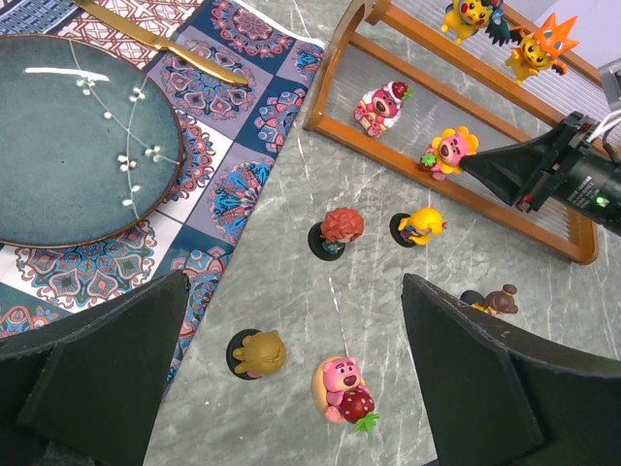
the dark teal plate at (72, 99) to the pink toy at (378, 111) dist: 32.8 cm
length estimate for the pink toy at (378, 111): 7.2 cm
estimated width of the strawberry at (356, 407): 3.7 cm
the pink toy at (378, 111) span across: 4.7 cm
